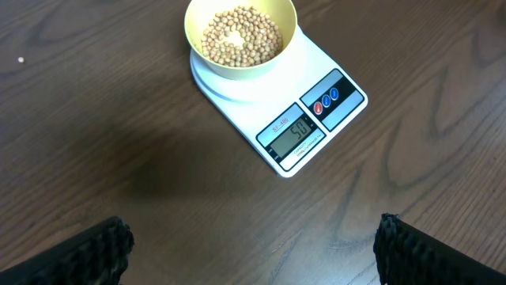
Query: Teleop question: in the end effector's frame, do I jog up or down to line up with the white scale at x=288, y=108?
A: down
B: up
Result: A
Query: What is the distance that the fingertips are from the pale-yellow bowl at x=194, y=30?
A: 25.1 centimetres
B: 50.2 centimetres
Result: A
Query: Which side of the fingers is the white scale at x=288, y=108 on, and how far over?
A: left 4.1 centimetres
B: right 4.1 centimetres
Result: B
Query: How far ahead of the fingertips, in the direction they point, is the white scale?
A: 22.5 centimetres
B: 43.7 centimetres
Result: A
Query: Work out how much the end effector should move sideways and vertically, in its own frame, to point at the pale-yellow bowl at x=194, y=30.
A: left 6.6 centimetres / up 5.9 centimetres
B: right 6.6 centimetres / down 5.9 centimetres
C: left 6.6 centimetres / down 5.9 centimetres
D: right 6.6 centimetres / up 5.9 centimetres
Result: A
